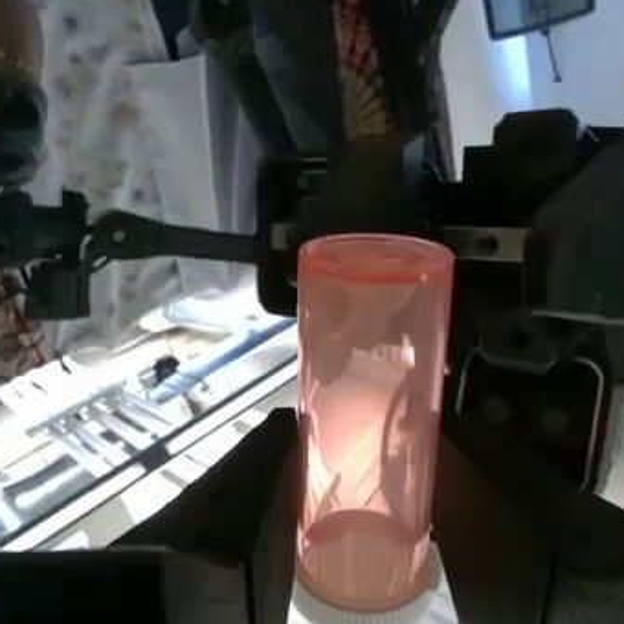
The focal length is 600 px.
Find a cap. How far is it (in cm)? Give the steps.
Pixel: (325, 527)
Endpoints: (375, 235), (375, 613)
Apparent span = 613 - 235 = 378 px
Actual span: about 6.0 cm
Depth = focal length * actual span / apparent span = 600 * 6.0 / 378 = 9.5 cm
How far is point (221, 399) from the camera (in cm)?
281.7
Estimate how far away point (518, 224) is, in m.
0.172
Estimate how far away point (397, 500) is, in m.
0.092
